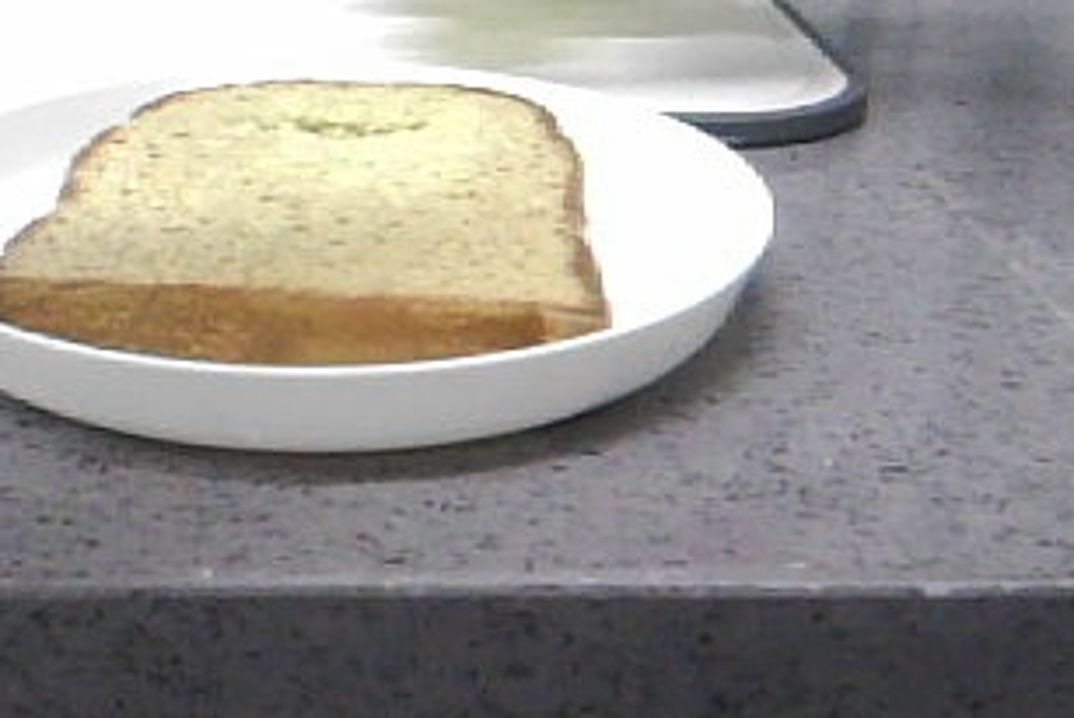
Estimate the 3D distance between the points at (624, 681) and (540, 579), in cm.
2.2
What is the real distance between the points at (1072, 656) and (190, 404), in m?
0.142
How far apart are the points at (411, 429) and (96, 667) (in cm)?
6.4
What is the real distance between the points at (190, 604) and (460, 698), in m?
0.044
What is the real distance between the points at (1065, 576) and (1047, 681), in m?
0.017
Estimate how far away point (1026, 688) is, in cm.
26.5
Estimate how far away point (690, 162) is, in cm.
38.4
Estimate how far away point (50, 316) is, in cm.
30.7
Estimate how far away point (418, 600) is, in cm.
25.9
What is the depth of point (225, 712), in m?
0.267
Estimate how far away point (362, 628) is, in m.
0.261
